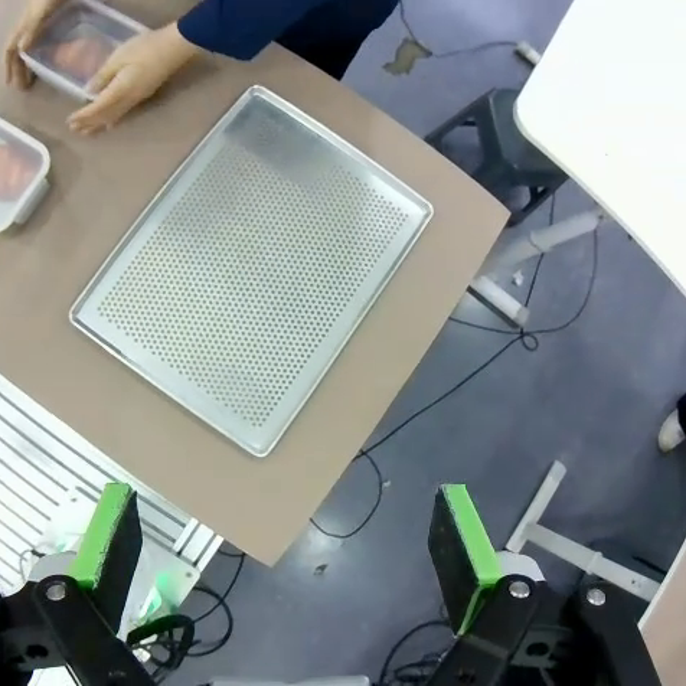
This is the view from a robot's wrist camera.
Operator: Before the grasp: does the perforated metal tray @ (242, 281) fit within a 200 mm grip aperture? Reply YES or NO.
Robot: NO.
Operator: Find the distance between the perforated metal tray @ (242, 281) and the camera. A rough figure will do.
Robot: Around 653 mm.
